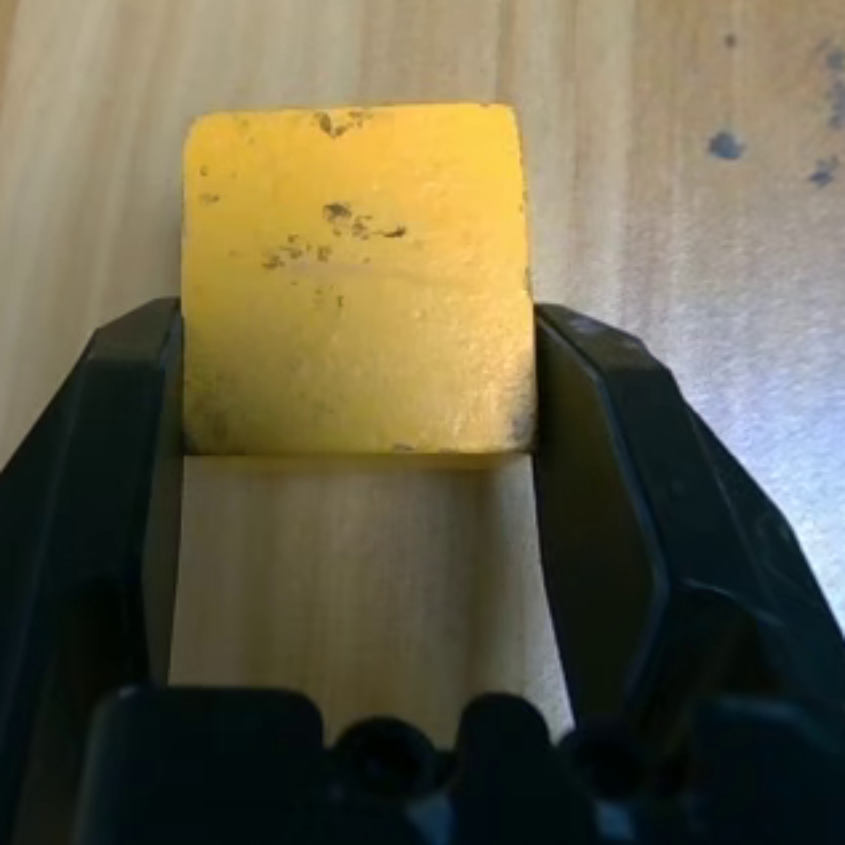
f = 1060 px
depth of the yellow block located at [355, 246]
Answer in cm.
11.3
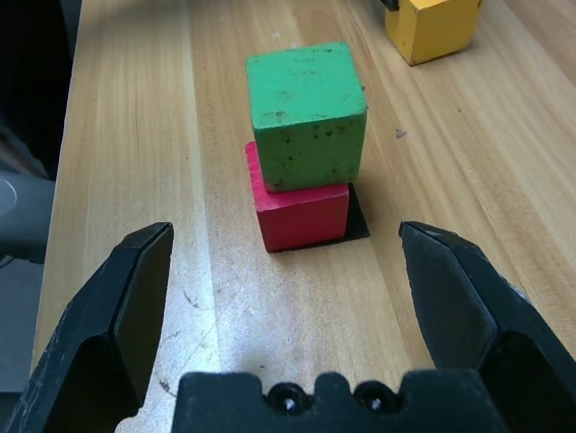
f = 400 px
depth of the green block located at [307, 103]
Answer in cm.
13.8
